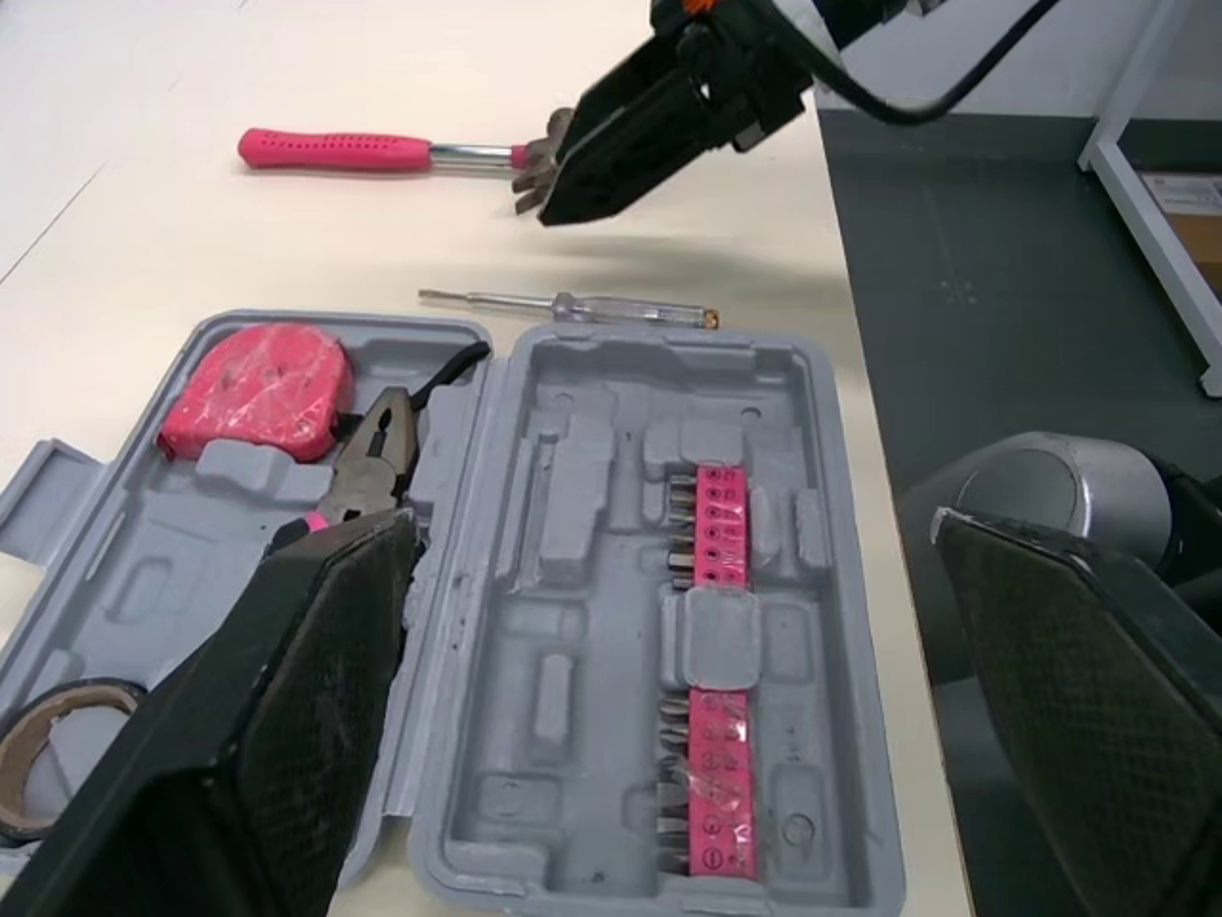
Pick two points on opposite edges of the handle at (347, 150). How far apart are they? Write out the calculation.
Physical size: about 10.1 cm
Endpoints: (237, 147), (428, 153)
Size in pixels = sqrt((428 - 237)^2 + (153 - 147)^2) = 191 px
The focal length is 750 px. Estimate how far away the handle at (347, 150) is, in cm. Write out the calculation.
Depth = focal length * physical size / size in pixels = 750 * 10.1 / 191 = 39.7 cm
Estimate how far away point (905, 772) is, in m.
0.209
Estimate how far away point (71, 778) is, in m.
0.200
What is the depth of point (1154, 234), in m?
1.373
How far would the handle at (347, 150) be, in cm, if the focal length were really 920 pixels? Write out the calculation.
Depth = focal length * physical size / size in pixels = 920 * 10.1 / 191 = 48.6 cm
